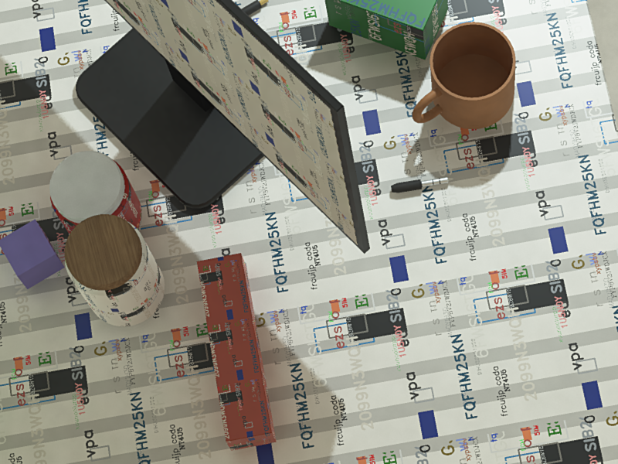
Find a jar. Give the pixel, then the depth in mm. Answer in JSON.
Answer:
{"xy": [92, 190], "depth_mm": 1952}

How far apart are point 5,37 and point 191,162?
27.8cm

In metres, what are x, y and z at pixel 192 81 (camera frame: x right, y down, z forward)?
(-0.122, -0.157, 1.941)

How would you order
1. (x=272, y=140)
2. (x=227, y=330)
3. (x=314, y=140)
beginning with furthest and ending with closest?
(x=227, y=330), (x=272, y=140), (x=314, y=140)

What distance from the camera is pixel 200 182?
6.714 feet

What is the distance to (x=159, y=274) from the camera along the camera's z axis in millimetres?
1983

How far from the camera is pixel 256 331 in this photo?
1.974 meters

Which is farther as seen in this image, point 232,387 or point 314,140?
point 232,387

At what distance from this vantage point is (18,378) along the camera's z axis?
2.002 metres

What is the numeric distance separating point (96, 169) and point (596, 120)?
55.0cm

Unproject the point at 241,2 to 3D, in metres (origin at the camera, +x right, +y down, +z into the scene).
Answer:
(-0.077, -0.262, 2.124)

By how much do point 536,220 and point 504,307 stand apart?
104 millimetres

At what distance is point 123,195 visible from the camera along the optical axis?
77.17 inches

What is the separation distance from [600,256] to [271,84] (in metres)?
0.508

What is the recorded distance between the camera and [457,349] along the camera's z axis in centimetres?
196.9

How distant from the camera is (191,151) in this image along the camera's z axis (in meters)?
2.059

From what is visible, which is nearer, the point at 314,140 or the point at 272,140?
the point at 314,140

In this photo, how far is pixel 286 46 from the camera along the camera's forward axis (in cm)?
210.1

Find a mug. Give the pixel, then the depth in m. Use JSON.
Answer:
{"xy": [470, 76], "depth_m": 2.065}
